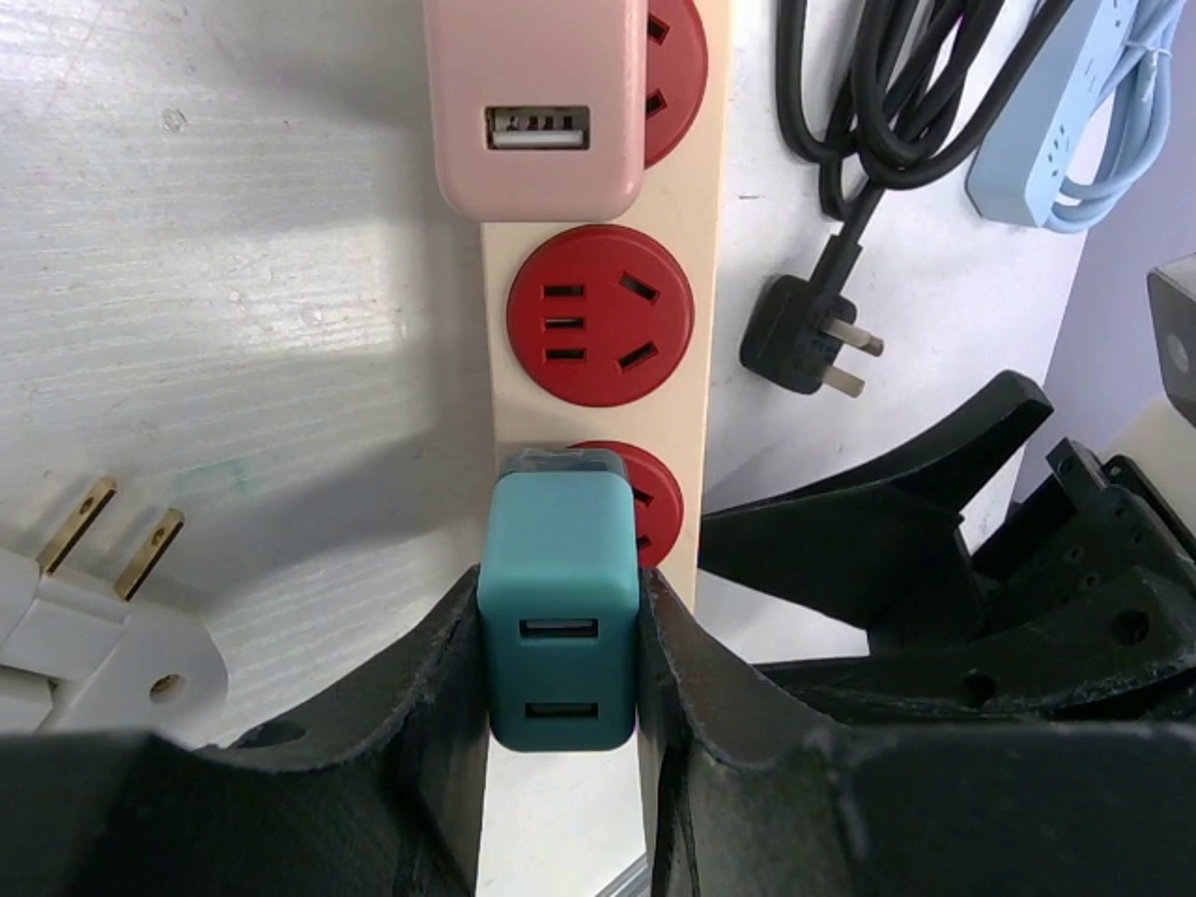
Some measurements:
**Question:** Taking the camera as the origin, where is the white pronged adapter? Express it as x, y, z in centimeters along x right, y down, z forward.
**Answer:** (-8.4, 3.0, 11.7)

